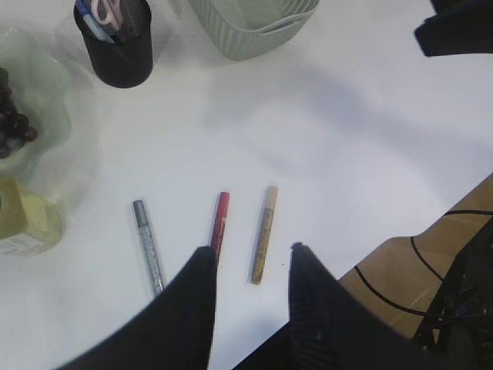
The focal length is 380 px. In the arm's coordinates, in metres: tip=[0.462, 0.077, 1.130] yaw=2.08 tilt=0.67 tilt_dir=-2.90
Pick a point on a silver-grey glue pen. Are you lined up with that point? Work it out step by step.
Silver-grey glue pen: pixel (149, 250)
Spot straight below the gripper: (187, 277)
Offset right in the image ≈ -0.048 m
Offset up in the image ≈ 0.030 m
Image right, in the arm's axes = (cos(yaw), sin(yaw)) = (cos(2.08), sin(2.08)) = (-0.487, 0.873)
Image up, in the arm's axes = (-sin(yaw), cos(yaw)) = (-0.873, -0.487)
Move = offset right · image right + offset up · image up = -0.048 · (-0.487, 0.873) + 0.030 · (-0.873, -0.487) = (-0.003, -0.057) m
Goal = tip + move = (0.462, 0.077) + (-0.003, -0.057) = (0.459, 0.020) m
Length of the move = √((-0.003)² + (-0.057)²) = 0.057 m
Lined up (within 0.02 m)? 0.057 ≥ 0.02, so no
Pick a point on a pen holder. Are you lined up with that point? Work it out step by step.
Pen holder: pixel (122, 65)
Spot straight below the gripper: (187, 277)
Offset right in the image ≈ -0.097 m
Offset up in the image ≈ 0.250 m
Image right, in the arm's axes = (cos(yaw), sin(yaw)) = (cos(2.08), sin(2.08)) = (-0.487, 0.873)
Image up, in the arm's axes = (-sin(yaw), cos(yaw)) = (-0.873, -0.487)
Move = offset right · image right + offset up · image up = -0.097 · (-0.487, 0.873) + 0.250 · (-0.873, -0.487) = (-0.171, -0.206) m
Goal = tip + move = (0.462, 0.077) + (-0.171, -0.206) = (0.291, -0.129) m
Length of the move = √((-0.171)² + (-0.206)²) = 0.268 m
Lined up (within 0.02 m)? 0.268 ≥ 0.02, so no
